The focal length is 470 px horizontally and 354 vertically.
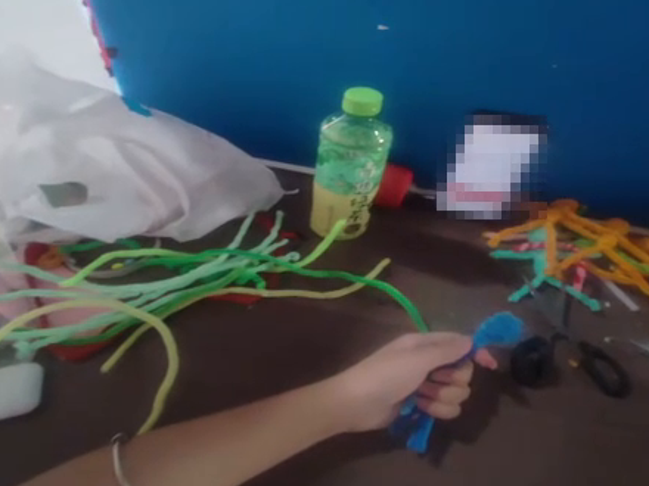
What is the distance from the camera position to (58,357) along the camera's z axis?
39.4 centimetres

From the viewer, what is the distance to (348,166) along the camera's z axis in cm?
38.1

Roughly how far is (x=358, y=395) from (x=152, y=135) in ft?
1.048

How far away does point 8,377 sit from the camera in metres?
0.358

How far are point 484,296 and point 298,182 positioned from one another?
24.9 centimetres

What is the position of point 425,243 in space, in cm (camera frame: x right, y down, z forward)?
(11.0, -0.1, 50.6)

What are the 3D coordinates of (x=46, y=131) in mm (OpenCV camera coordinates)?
(-215, -116, 364)

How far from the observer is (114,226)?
0.423m

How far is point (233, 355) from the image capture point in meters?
0.386

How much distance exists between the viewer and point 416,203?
1.767ft

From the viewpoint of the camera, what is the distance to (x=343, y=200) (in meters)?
0.425

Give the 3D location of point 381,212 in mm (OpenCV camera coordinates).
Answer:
(67, -49, 541)

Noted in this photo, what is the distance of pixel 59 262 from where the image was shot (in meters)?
0.450

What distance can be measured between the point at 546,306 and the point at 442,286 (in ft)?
0.317

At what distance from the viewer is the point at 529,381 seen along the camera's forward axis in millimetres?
403

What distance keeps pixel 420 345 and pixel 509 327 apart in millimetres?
72
